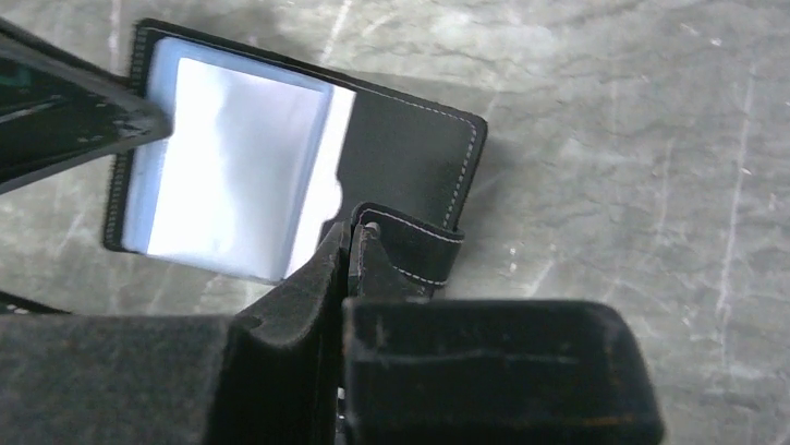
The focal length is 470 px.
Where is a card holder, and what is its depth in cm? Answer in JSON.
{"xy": [393, 144], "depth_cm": 19.5}
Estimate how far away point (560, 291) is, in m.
0.19
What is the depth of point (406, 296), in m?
0.09
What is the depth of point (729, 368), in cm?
17.2
